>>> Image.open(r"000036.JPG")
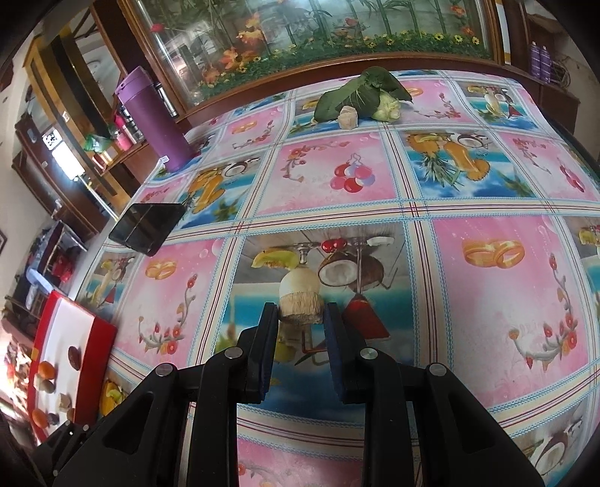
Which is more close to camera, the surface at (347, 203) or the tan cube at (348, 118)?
the surface at (347, 203)
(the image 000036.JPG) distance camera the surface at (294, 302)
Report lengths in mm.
around 129 mm
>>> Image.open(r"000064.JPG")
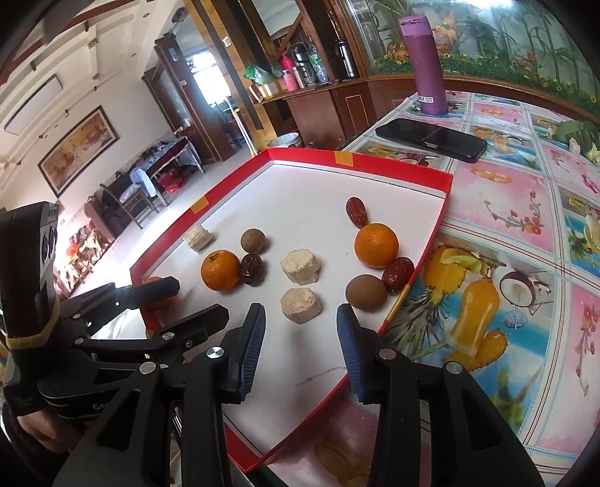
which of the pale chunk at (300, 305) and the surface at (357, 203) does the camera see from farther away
the surface at (357, 203)
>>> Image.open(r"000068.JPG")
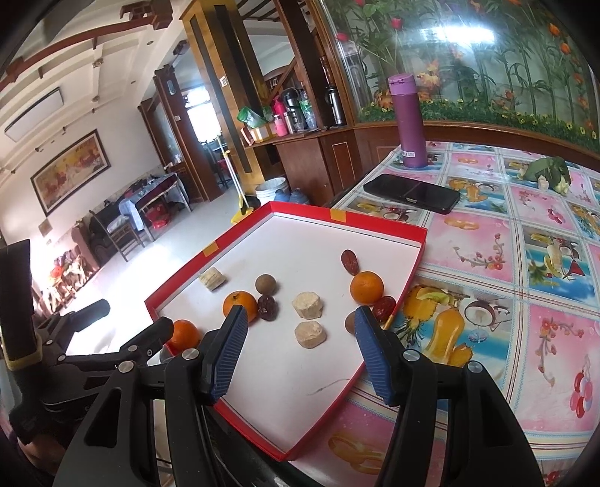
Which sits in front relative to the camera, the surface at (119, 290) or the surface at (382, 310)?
the surface at (382, 310)
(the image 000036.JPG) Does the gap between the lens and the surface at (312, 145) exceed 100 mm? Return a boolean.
true
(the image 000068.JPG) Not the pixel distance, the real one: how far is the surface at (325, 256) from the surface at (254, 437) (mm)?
around 212 mm
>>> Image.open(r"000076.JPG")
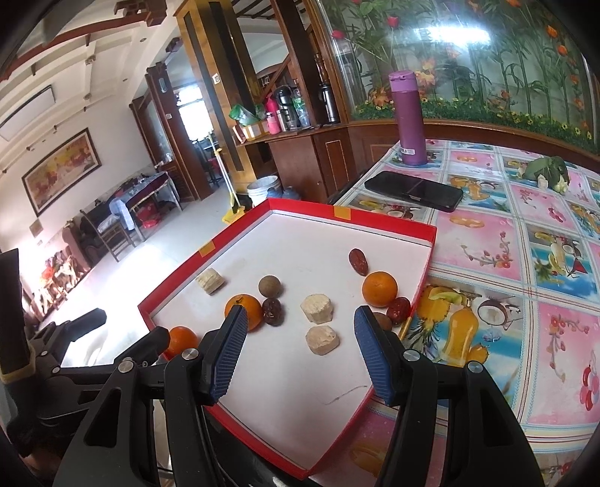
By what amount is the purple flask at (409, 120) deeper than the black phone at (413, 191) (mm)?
around 65 mm
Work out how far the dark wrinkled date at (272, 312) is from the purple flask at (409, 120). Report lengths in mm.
around 470 mm
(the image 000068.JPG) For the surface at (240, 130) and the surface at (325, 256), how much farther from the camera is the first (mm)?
around 1604 mm
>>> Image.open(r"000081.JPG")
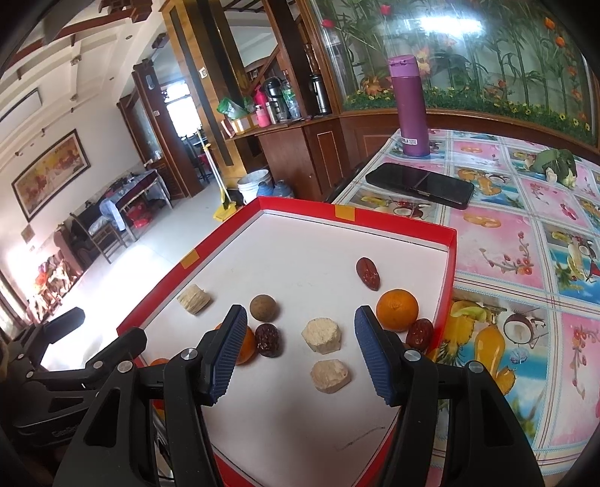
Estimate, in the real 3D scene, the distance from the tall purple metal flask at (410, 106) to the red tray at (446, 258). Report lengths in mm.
around 342 mm
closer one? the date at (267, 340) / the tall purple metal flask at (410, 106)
the date
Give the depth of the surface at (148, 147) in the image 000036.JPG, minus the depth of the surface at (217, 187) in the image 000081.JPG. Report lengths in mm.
-2111 mm
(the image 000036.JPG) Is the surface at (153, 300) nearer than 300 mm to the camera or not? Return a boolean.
true
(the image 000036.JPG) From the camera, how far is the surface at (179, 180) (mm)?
around 333 mm
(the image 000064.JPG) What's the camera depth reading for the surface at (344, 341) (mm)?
around 101 mm
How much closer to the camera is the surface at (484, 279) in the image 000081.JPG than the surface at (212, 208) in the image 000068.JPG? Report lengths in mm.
3015 mm
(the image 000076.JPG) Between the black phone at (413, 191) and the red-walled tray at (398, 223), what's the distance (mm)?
around 125 mm
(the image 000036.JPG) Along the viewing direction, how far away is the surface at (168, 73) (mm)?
around 881 mm
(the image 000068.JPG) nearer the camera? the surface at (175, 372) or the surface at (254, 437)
the surface at (175, 372)
